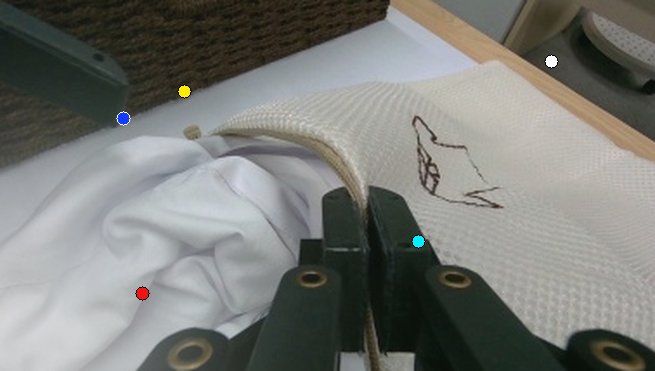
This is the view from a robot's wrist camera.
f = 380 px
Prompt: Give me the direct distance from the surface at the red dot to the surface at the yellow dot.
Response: 8.4 inches

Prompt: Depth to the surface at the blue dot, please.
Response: 10.8 inches

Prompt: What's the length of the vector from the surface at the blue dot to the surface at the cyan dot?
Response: 10.4 inches

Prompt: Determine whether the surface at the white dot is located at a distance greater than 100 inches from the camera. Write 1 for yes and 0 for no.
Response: 0

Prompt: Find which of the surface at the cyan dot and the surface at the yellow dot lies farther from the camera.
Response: the surface at the yellow dot

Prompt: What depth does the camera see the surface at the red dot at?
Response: 4.5 inches

